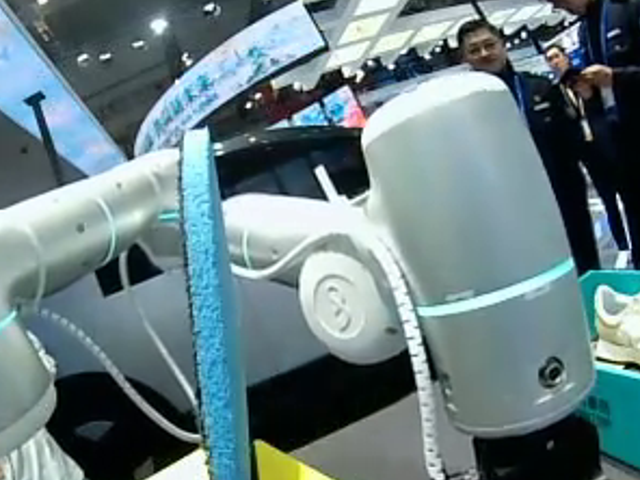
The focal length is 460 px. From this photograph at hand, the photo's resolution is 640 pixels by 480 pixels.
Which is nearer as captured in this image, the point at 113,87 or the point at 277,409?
the point at 277,409

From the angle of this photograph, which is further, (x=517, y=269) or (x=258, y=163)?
(x=258, y=163)

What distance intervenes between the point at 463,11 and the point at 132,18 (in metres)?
5.353

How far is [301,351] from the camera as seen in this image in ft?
8.775

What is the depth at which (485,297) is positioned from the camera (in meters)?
0.207

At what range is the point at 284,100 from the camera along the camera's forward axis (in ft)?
19.936

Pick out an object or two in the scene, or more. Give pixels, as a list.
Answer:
- insole (215, 431)

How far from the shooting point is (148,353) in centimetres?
244.9

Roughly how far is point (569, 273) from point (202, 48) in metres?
6.643

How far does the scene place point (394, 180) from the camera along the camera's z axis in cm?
22.5

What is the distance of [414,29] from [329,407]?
20.922ft

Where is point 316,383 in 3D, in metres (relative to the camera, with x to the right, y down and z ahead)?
(-0.005, 0.863, 2.686)

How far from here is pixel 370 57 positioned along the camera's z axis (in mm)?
6823

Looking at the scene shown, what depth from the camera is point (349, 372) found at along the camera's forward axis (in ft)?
8.984

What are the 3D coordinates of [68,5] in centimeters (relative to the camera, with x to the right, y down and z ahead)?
(-297.7, -305.9, 459.2)

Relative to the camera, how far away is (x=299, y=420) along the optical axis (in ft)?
8.673

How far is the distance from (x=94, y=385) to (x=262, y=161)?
1697mm
